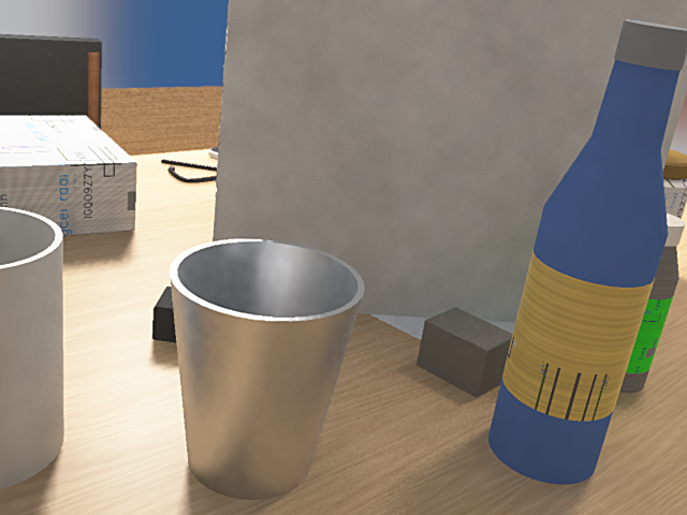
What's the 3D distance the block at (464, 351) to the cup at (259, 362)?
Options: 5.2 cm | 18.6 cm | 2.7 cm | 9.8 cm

18.6 cm

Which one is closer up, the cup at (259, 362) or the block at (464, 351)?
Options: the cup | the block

the cup

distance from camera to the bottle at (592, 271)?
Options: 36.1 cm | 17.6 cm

36.1 cm

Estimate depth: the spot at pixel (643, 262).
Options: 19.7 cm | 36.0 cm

36.0 cm

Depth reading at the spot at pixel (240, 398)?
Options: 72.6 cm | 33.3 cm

33.3 cm

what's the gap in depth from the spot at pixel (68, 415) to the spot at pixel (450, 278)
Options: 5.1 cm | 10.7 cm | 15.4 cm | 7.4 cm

15.4 cm

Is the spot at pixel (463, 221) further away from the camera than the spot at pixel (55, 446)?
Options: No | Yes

Yes

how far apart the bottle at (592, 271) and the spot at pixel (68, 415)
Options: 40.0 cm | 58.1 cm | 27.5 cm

27.5 cm

